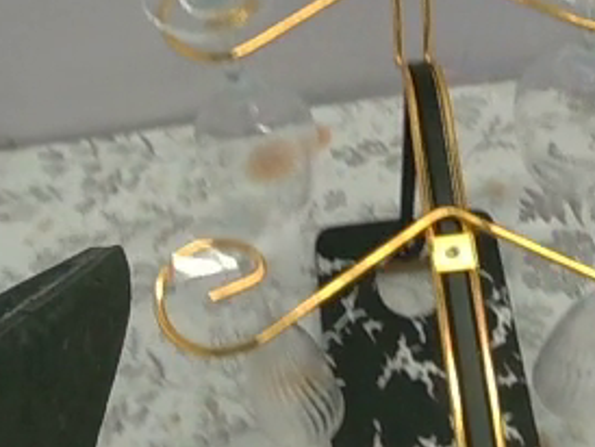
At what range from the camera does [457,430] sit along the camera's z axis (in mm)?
340

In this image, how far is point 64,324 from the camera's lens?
12.5 cm

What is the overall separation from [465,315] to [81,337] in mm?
248

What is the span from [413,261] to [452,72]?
199 mm

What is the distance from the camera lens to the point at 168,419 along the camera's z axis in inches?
24.86

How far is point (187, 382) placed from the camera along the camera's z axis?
2.108ft

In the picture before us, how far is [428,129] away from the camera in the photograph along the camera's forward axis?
0.395m

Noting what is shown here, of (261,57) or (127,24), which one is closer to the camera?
(127,24)

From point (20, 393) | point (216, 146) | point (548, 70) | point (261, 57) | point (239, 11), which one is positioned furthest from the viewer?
point (261, 57)

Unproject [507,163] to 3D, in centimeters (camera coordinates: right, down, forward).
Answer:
(17.6, -5.0, 69.9)

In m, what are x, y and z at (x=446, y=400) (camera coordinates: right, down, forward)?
(0.103, 0.122, 0.589)

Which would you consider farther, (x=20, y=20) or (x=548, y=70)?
(x=20, y=20)

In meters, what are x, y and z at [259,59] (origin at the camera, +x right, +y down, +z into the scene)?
(-0.031, -0.137, 0.711)

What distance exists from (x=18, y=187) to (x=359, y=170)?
291 millimetres

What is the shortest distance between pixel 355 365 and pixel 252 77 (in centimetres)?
22.4

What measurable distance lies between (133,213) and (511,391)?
337 mm

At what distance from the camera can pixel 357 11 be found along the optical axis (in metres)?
0.676

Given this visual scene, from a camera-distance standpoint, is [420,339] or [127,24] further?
[127,24]

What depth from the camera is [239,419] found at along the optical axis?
2.047 ft

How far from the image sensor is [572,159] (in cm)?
62.6

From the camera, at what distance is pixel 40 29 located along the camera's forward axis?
0.660 metres

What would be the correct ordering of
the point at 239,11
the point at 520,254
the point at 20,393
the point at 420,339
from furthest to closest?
1. the point at 520,254
2. the point at 420,339
3. the point at 239,11
4. the point at 20,393

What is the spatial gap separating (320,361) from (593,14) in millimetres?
238
